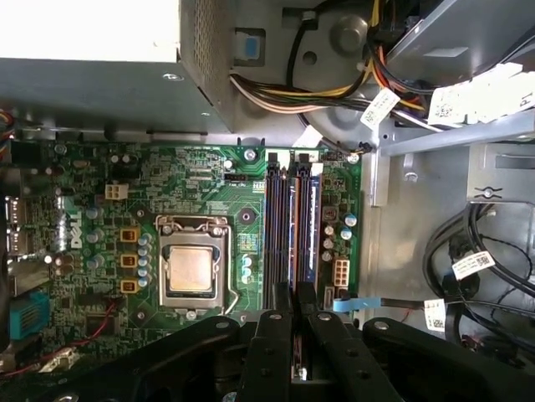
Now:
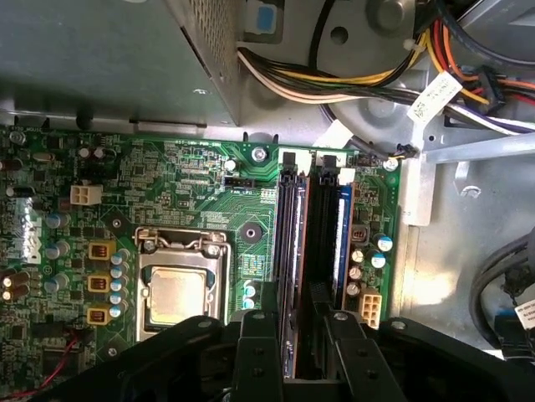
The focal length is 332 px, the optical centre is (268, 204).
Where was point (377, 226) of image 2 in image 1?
[345, 207]
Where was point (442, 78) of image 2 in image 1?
[384, 92]
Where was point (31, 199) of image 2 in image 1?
[72, 197]
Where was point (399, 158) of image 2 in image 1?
[360, 153]
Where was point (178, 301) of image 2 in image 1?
[191, 272]
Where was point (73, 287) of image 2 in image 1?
[107, 265]
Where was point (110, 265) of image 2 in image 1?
[137, 246]
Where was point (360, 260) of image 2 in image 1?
[331, 233]
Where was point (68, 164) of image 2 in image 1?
[100, 168]
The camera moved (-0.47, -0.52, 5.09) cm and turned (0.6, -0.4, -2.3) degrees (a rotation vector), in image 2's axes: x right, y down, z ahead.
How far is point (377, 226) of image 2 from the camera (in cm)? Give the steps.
Same point in image 1: (345, 207)
Lens distortion: small
Without the rotation = (345, 207) rotated by (-0.6, 0.4, 2.3) degrees = (347, 214)
Disparity in x = 347 - 377 = -30 px
Pixels from centre = 347 - 268 = 79 px
Depth = (focal length × move right - pixels from centre × move ahead) / disparity = (332 × (-0.47) - 79 × 5.09) / (-30) = (-156.04 - 402.11) / (-30) = -558.15 / (-30) = 18.6 cm
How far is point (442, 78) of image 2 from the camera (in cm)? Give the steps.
Same point in image 1: (384, 92)
Lens distortion: small
Without the rotation = (384, 92) rotated by (-0.6, 0.4, 2.3) degrees = (391, 100)
Disparity in x = 391 - 442 = -51 px
Pixels from centre = 391 - 268 = 123 px
Depth = (focal length × move right - pixels from centre × move ahead) / disparity = (332 × (-0.47) - 123 × 5.09) / (-51) = (-156.04 - 626.07) / (-51) = -782.11 / (-51) = 15.3 cm
